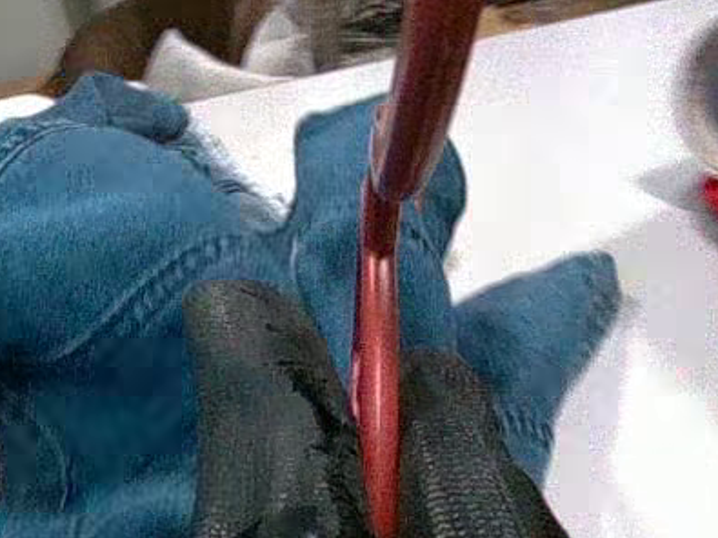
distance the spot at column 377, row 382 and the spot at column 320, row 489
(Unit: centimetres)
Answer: approximately 1.9 centimetres
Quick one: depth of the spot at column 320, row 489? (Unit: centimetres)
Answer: approximately 6.0 centimetres
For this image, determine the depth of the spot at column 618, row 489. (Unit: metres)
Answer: approximately 0.223 metres
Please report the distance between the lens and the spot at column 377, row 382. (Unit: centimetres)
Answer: approximately 7.7 centimetres
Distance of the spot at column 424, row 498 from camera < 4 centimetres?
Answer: no
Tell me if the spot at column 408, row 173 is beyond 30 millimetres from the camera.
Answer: yes
